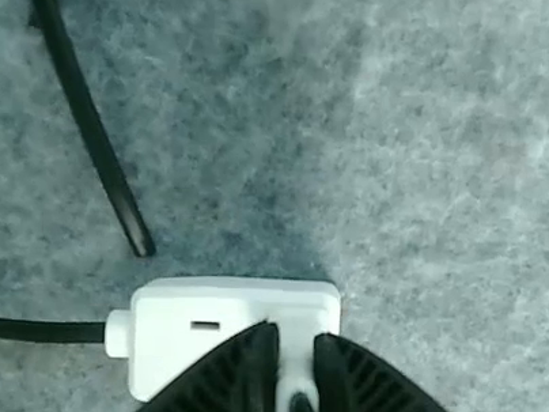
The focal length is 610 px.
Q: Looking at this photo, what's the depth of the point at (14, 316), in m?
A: Looks like 0.152 meters.
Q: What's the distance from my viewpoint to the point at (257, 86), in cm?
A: Somewhere near 13.3 centimeters.
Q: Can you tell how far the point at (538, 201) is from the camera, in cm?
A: It's roughly 12.9 centimeters from the lens.
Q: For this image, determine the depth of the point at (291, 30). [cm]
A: It's roughly 12.9 centimeters from the lens.
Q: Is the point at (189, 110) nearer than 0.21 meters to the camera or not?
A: yes
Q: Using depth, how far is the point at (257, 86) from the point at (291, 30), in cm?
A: Around 1.3 centimeters.
